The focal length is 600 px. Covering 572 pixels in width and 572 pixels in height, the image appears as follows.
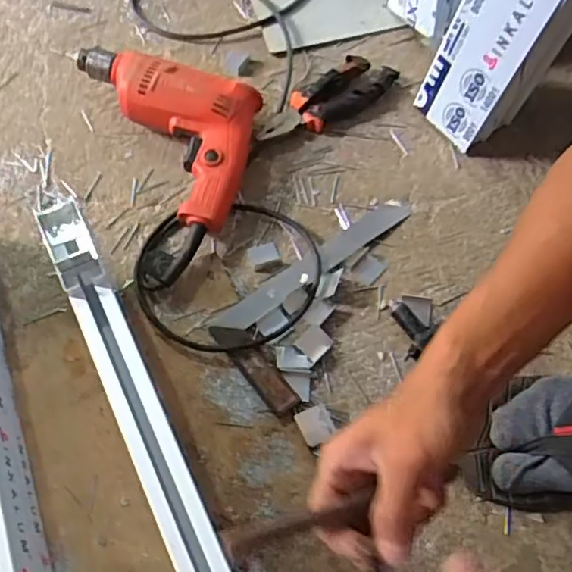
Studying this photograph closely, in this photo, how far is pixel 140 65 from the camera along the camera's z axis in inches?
25.57

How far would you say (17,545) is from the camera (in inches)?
17.00

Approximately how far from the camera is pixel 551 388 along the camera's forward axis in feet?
1.78

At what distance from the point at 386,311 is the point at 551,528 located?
23.5 centimetres

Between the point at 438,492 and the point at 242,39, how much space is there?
57.4cm

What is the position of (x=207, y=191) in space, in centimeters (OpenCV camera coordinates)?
(-8.0, -9.5, 61.0)

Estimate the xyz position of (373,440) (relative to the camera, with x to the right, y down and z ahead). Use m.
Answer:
(0.051, 0.092, 0.358)

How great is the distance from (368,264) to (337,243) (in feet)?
0.12

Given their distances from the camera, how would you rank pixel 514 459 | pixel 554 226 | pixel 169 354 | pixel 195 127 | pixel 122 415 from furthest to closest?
pixel 195 127
pixel 169 354
pixel 514 459
pixel 122 415
pixel 554 226

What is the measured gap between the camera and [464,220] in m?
0.65

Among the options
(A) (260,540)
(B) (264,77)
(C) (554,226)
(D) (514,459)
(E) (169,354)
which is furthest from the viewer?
(B) (264,77)

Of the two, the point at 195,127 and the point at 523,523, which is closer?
the point at 523,523

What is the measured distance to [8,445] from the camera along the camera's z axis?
0.48 m

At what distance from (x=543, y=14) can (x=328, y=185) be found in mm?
241

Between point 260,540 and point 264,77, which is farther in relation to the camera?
point 264,77

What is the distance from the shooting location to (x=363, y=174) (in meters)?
0.67

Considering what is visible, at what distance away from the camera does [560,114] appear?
2.230 feet

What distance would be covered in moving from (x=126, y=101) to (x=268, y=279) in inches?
9.69

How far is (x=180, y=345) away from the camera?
0.57 metres

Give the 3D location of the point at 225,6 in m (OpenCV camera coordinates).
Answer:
(-0.076, -0.340, 0.754)

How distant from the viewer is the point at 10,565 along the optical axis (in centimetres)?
41.6

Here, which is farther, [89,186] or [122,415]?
[89,186]

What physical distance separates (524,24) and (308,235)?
0.868 feet
